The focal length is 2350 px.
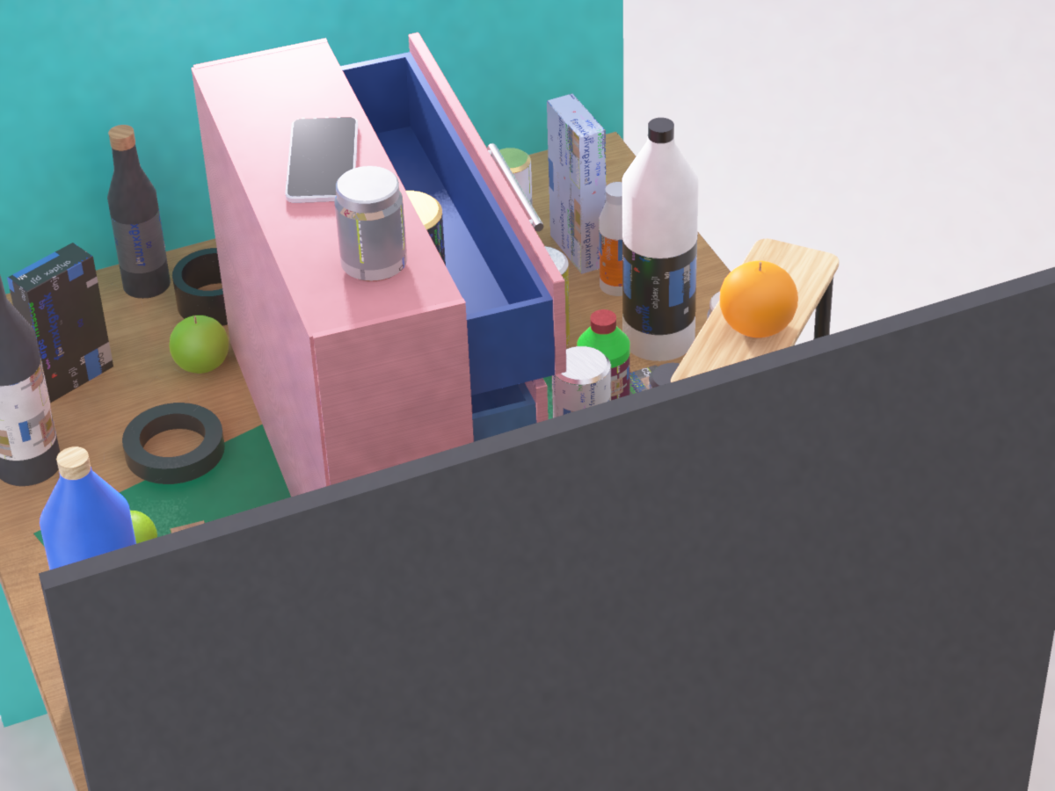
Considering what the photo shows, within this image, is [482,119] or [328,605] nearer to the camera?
[328,605]

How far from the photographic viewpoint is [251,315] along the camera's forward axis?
2.620 metres

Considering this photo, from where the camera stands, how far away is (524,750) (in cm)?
220.6

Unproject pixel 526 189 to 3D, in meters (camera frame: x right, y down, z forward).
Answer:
(-0.002, -0.258, 2.935)

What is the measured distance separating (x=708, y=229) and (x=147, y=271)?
1.591 m

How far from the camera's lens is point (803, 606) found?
2244mm

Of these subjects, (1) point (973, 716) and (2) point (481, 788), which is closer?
(2) point (481, 788)

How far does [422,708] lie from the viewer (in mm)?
2113

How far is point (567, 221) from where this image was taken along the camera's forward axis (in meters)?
2.951

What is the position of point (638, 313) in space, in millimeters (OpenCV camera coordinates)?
(132, -98, 2790)

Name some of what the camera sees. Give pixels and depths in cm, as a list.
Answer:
- bottle [659, 248]: 271.7 cm
- box [64, 317]: 275.0 cm

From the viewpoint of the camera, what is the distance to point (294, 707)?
2.044 meters

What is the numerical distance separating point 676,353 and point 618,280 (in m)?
0.141

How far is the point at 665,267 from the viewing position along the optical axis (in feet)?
8.975

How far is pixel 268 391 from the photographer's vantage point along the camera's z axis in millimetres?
2635

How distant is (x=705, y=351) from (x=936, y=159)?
7.095ft

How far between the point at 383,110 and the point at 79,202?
45.2 centimetres
